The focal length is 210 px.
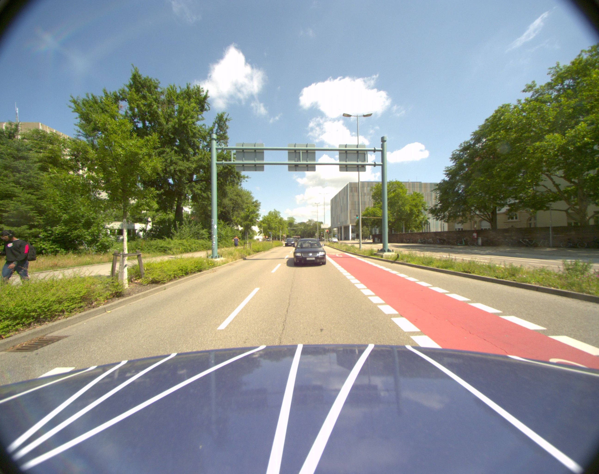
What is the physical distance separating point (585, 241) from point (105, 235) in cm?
4086

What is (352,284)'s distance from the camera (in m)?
7.15

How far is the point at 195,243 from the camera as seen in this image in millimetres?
21624

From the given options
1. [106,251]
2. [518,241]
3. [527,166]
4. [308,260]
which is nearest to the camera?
[308,260]

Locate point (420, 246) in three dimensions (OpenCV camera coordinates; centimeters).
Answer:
(1923, 107, 3386)

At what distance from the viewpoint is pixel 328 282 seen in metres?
7.57

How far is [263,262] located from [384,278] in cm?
890

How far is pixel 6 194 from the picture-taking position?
1134 centimetres

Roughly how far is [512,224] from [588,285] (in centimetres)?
5002

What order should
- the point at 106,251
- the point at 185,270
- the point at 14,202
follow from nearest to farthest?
the point at 185,270 → the point at 14,202 → the point at 106,251

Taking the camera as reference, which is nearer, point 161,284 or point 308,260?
point 161,284

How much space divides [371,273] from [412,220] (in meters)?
52.2

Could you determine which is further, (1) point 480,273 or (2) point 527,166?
(2) point 527,166

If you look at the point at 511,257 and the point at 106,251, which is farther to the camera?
the point at 511,257

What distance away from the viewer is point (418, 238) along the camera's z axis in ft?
136

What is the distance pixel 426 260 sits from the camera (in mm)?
10248

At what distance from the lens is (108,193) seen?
5937 mm

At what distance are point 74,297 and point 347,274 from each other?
810 centimetres

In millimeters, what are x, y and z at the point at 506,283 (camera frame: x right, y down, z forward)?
(5910, 1262, 6036)

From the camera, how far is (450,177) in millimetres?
30258

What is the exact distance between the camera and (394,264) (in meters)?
10.8

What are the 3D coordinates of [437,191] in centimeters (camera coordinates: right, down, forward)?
(2038, -715, 3139)

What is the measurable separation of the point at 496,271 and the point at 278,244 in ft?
102
